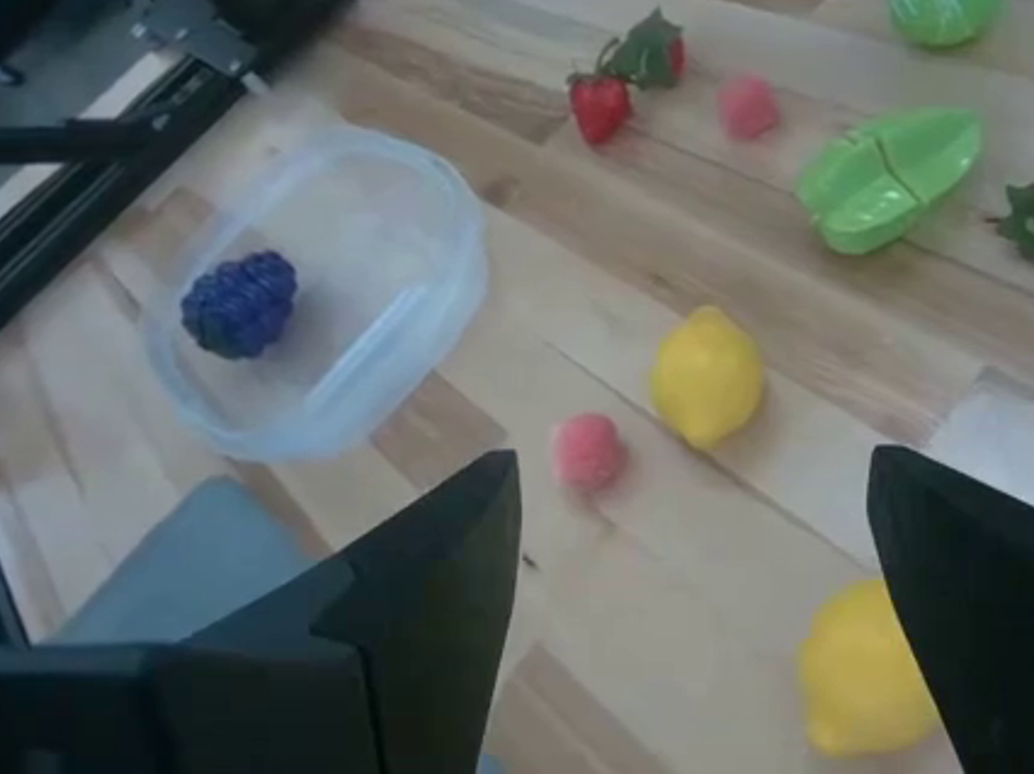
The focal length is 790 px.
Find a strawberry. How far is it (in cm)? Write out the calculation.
Position in the image: (600, 95)
Edge pixels: (599, 74), (599, 141)
Size in pixels = 141 - 74 = 67 px
Actual size ≈ 3.4 cm
Distance = focal length * actual size / size in pixels = 790 * 3.4 / 67 = 40.1 cm
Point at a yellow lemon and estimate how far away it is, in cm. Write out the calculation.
Position in the image: (707, 372)
Edge pixels: (665, 420), (749, 336)
Size in pixels = sqrt((749 - 665)^2 + (420 - 336)^2) = 119 px
Actual size ≈ 4.5 cm
Distance = focal length * actual size / size in pixels = 790 * 4.5 / 119 = 29.9 cm
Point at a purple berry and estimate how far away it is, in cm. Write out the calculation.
Position in the image: (239, 302)
Edge pixels: (200, 345), (286, 259)
Size in pixels = sqrt((286 - 200)^2 + (345 - 259)^2) = 122 px
Actual size ≈ 6.1 cm
Distance = focal length * actual size / size in pixels = 790 * 6.1 / 122 = 39.5 cm
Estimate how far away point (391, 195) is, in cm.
44.0
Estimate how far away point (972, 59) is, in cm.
36.4
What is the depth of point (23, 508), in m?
0.444
